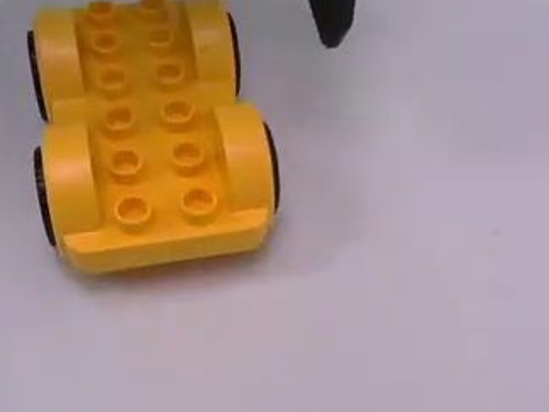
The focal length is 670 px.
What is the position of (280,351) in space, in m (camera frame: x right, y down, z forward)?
(0.001, 0.037, 0.166)

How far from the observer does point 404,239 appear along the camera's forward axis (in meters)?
0.192

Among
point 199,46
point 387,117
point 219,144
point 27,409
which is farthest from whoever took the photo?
point 387,117

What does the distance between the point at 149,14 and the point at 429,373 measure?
0.132m

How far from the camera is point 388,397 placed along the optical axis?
16.1 cm

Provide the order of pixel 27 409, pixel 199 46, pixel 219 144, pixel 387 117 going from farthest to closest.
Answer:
pixel 387 117 → pixel 199 46 → pixel 219 144 → pixel 27 409

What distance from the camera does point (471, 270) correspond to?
0.188m

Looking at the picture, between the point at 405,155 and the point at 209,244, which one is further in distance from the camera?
the point at 405,155

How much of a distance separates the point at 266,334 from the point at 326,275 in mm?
25

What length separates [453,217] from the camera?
199mm

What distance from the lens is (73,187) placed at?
156 millimetres

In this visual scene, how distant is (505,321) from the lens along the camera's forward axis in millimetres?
178

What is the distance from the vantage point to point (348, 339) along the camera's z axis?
0.557 ft

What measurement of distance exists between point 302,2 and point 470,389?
6.25 inches

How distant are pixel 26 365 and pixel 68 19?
9.8cm

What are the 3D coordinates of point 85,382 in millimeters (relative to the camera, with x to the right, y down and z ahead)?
(-46, 43, 155)

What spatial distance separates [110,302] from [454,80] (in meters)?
0.142

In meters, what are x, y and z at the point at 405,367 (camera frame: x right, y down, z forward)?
(0.033, 0.041, 0.166)

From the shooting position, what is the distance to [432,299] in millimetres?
180

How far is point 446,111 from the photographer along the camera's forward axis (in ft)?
0.748

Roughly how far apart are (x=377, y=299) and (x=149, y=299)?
0.060m

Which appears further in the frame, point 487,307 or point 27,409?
point 487,307
